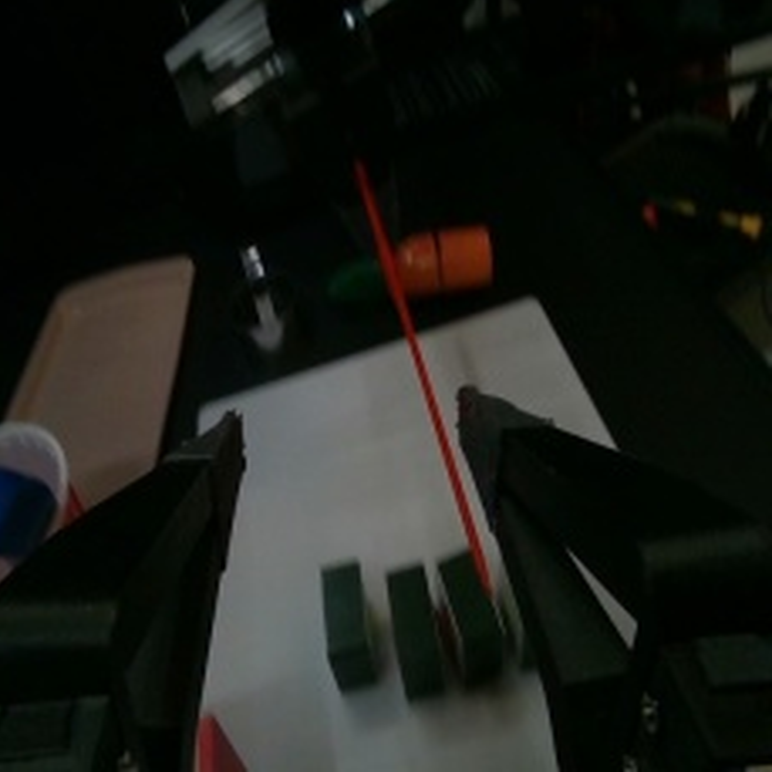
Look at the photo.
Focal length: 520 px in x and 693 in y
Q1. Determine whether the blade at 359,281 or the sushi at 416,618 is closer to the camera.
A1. sushi

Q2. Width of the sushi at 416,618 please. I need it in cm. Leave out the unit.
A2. 1.8

